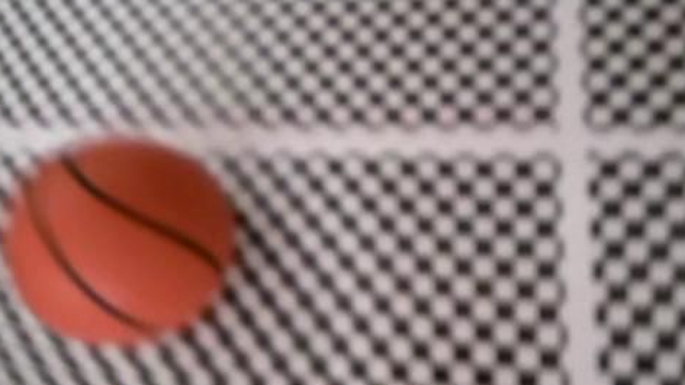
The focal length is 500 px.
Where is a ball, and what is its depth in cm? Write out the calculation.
Position in the image: (118, 238)
Endpoints: (117, 140), (117, 342)
Span in pixels = 342 - 140 = 202 px
Physical span ≈ 5.4 cm
Distance from the camera = focal length · physical span / span in pixels = 500 · 5.4 / 202 = 13.4 cm
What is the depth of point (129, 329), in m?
0.130
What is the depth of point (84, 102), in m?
0.204
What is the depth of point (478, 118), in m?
0.184
